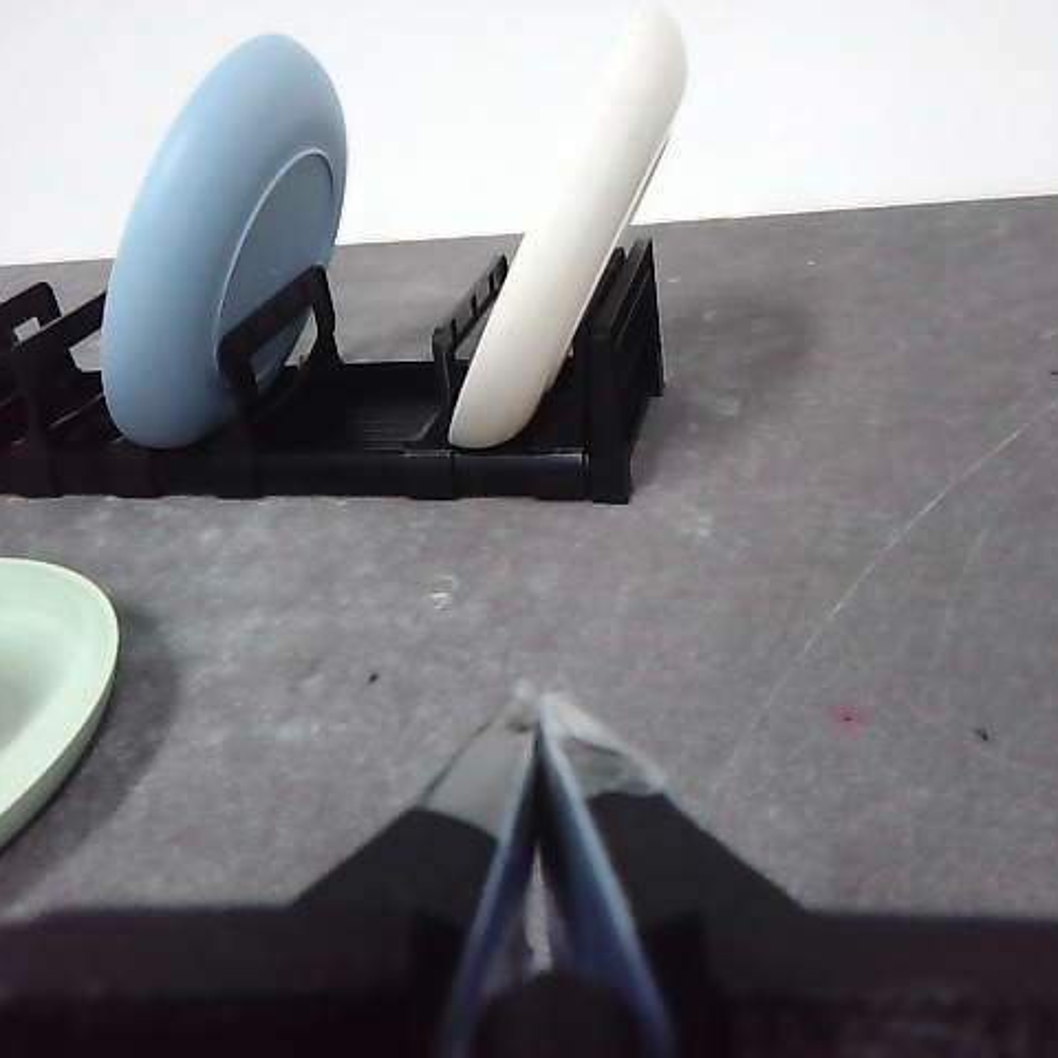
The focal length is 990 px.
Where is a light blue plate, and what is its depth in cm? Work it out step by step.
Pixel: (236, 210)
Endpoints: (132, 440), (313, 58)
Size in the image = sqrt((313 - 132)**2 + (440 - 58)**2) = 423 px
Actual size ~ 18.2 cm
Distance = focal length * actual size / size in the image = 990 * 18.2 / 423 = 42.6 cm
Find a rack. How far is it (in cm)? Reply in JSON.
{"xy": [5, 417], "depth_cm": 53.3}
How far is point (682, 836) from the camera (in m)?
0.09
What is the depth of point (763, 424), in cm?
46.5
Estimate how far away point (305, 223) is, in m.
0.48
